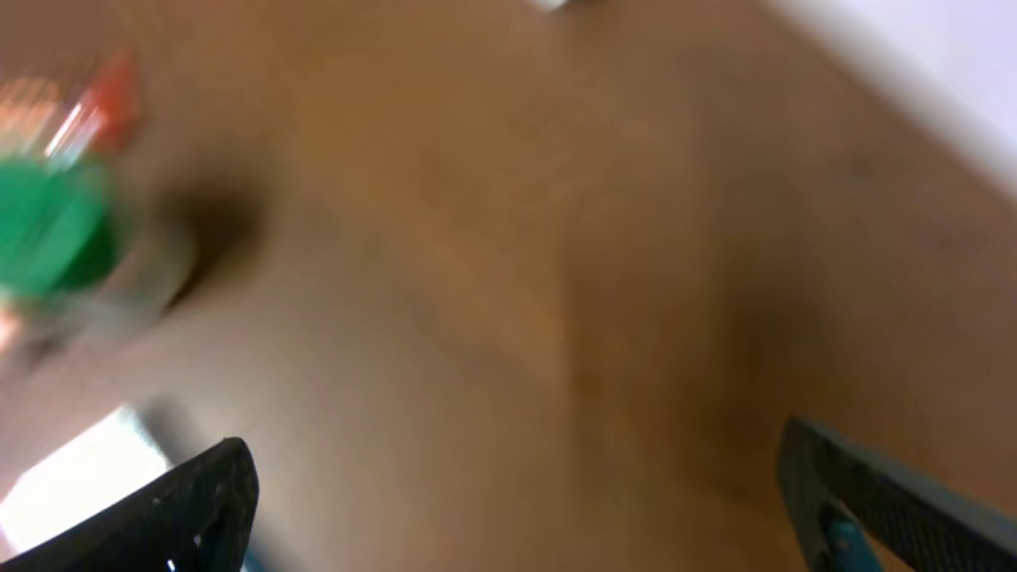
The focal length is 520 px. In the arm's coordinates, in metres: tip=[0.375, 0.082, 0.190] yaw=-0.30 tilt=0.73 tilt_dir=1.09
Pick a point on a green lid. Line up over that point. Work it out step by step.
Green lid: pixel (58, 239)
Where the gripper would land: (448, 447)
Offset right in the picture ≈ -0.157 m
Offset up in the picture ≈ 0.079 m
Picture right, in the arm's axes = (cos(yaw), sin(yaw)) = (cos(-0.30), sin(-0.30)) = (0.955, -0.296)
Picture up, in the arm's axes = (-sin(yaw), cos(yaw)) = (0.296, 0.955)
Move = offset right × picture right + offset up × picture up = -0.157 × (0.955, -0.296) + 0.079 × (0.296, 0.955) = (-0.127, 0.122) m
Target = tip + move = (0.375, 0.082) + (-0.127, 0.122) = (0.248, 0.204) m
Length of the move = √((-0.127)² + 0.122²) = 0.176 m
Already lined up (within 0.02 m)? 0.176 ≥ 0.02, so no
